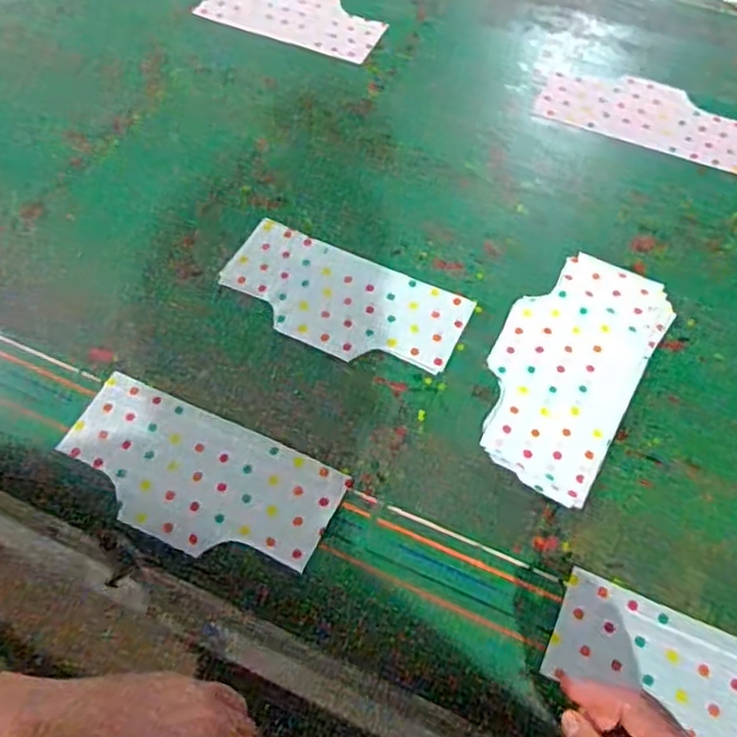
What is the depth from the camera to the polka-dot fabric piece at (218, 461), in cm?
72.8
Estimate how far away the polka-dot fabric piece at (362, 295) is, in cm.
83.7
